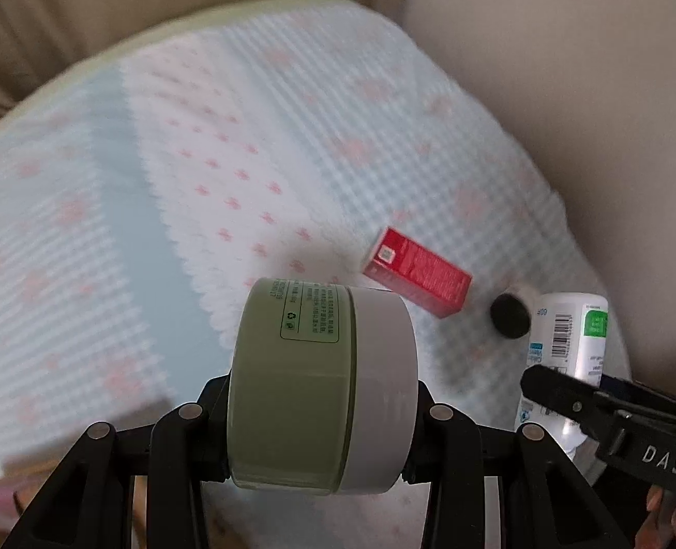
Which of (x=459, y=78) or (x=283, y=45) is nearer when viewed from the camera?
(x=283, y=45)

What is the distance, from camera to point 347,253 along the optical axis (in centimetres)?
32.3

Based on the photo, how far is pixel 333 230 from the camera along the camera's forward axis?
32.7 centimetres

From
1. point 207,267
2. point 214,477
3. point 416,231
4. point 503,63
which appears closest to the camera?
point 214,477

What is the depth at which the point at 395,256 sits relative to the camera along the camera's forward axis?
29.7cm

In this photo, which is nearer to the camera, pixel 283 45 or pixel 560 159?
pixel 283 45

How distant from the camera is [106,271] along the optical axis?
10.73 inches

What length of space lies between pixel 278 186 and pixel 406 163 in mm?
158

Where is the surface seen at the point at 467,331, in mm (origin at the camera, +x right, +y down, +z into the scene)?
(140, 61, 319)

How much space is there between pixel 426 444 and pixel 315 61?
0.495 metres

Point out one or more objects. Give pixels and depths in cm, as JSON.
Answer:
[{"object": "patterned cloth", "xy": [120, 245], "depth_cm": 28.3}, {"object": "green jar", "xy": [317, 390], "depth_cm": 7.2}]

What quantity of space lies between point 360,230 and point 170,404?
25.9 centimetres

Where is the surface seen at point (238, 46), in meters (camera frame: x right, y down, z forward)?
(-0.150, -0.361, 0.391)

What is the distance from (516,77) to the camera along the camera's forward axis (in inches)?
17.99

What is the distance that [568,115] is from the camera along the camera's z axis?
15.99 inches

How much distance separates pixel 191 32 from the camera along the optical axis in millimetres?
388

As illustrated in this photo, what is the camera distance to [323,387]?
72 mm

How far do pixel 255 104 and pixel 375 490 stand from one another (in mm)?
417
